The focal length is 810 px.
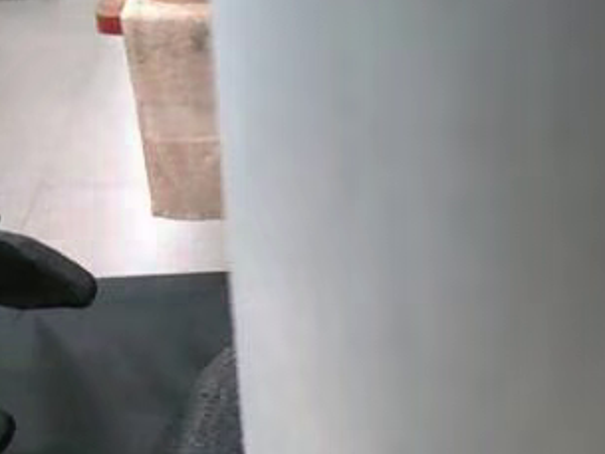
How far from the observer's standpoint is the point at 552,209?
4.3 centimetres

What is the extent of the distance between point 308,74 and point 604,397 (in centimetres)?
2.7

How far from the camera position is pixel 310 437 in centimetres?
5.7

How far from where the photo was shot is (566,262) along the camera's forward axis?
4.4cm

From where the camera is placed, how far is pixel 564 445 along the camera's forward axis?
49mm

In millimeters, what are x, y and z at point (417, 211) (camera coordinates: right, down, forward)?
(7, -1, 46)

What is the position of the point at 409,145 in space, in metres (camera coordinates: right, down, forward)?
(0.006, -0.005, 0.045)

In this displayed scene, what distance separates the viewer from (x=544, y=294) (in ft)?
0.148

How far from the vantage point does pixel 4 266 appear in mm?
310

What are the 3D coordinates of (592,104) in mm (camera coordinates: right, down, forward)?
(15, -6, 41)

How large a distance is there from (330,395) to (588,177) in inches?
0.93

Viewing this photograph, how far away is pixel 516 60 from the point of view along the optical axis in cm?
4.1

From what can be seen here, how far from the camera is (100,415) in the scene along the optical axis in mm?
365

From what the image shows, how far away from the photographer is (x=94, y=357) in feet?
1.306
